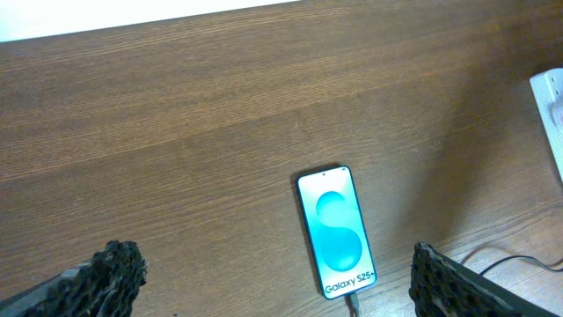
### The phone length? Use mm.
156

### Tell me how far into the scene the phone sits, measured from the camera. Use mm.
367

